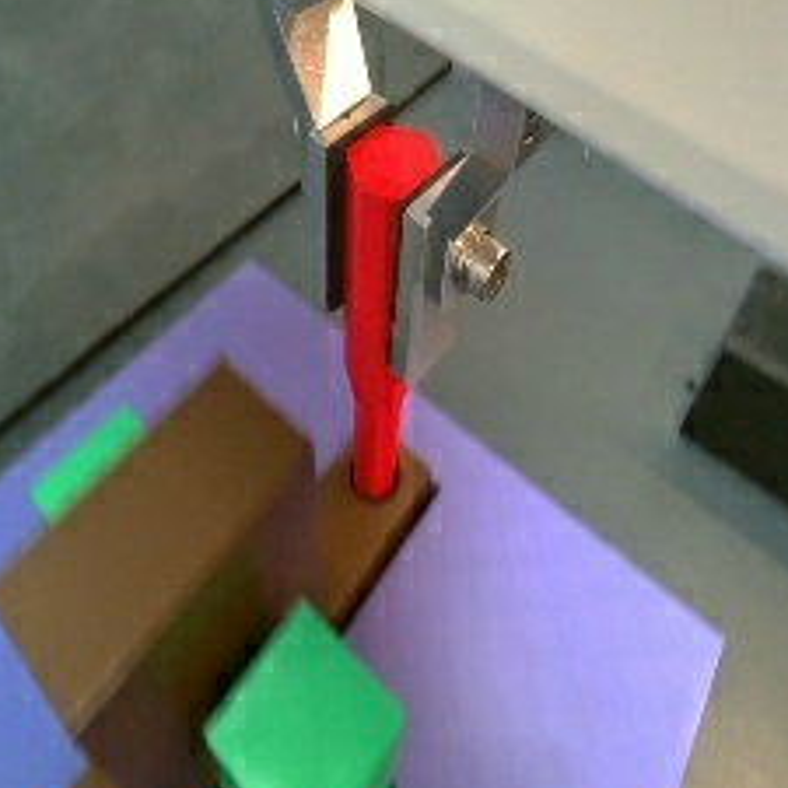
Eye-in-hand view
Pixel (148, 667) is 12.6 centimeters above the work surface.
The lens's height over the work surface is 22.4 centimeters.
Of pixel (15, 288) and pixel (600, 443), pixel (15, 288) is higher.
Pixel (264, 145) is 2.8 centimeters above the work surface.
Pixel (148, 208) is 3.4 centimeters above the work surface.
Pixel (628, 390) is 0.0 centimeters above the work surface.
